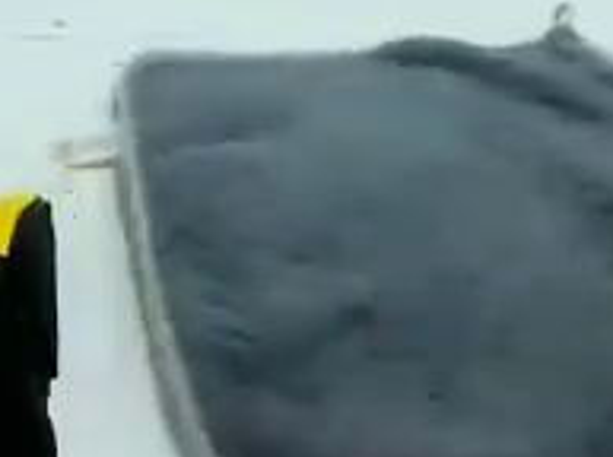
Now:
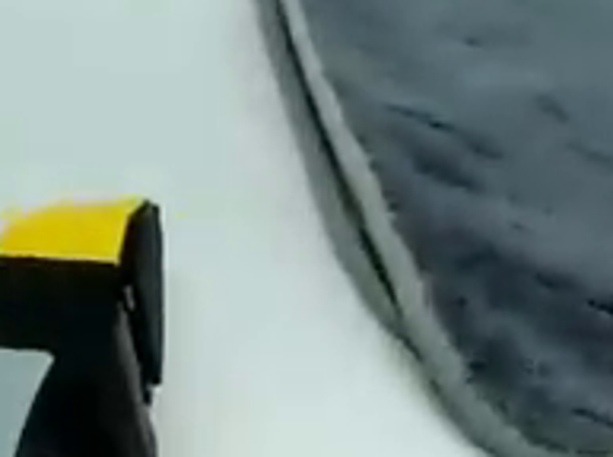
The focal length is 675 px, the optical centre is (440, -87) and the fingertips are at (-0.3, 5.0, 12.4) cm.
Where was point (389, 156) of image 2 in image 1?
[206, 374]
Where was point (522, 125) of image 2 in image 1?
[333, 332]
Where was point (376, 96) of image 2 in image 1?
[201, 320]
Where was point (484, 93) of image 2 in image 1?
[302, 305]
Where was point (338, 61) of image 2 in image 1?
[174, 289]
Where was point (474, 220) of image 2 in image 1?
[265, 427]
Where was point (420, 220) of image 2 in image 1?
[225, 424]
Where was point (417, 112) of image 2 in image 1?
[236, 331]
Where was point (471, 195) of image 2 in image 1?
[270, 404]
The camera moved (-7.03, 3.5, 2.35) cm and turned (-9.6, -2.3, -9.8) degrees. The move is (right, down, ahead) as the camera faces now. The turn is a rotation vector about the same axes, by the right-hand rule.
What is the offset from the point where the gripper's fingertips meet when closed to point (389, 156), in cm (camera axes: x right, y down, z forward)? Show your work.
Same point in image 1: (206, 374)
Lens distortion: too large to triangulate
Depth ≈ 15.9 cm
Right of the camera ≈ -1.3 cm
Down from the camera ≈ 6.0 cm
Offset = (right, down, depth) - fingertips = (-1.3, 6.0, 15.9) - (-0.3, 5.0, 12.4) = (-1.0, 1.0, 3.5) cm
Between the fingers? no
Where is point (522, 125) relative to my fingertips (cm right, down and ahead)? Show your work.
Same point in image 1: (333, 332)
Lens distortion: too large to triangulate
Depth ≈ 18.0 cm
Right of the camera ≈ 2.3 cm
Down from the camera ≈ 5.9 cm
Offset = (right, down, depth) - fingertips = (2.3, 5.9, 18.0) - (-0.3, 5.0, 12.4) = (2.6, 0.9, 5.6) cm
Between the fingers? no
